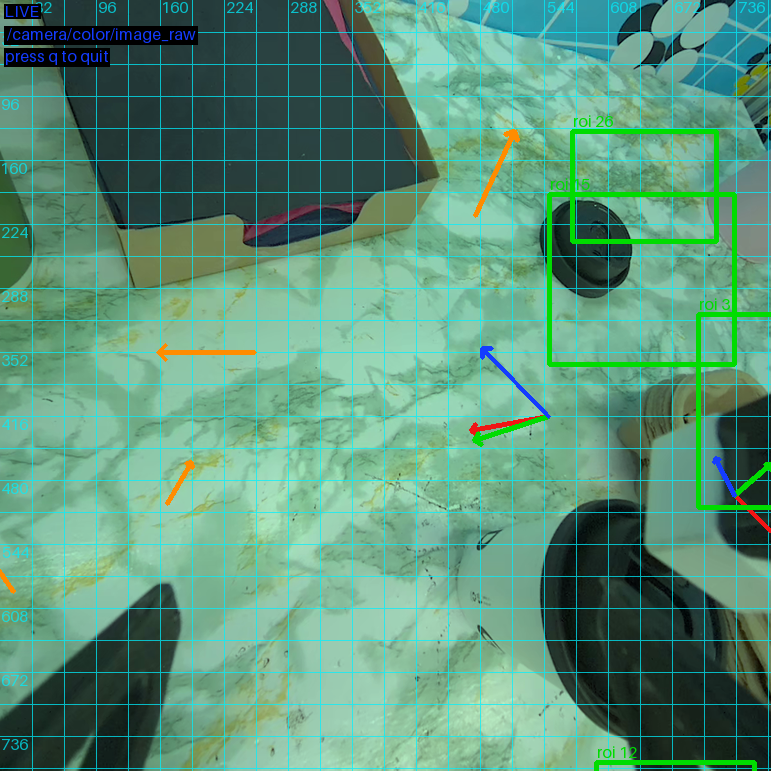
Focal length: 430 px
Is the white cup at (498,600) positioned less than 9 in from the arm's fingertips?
yes

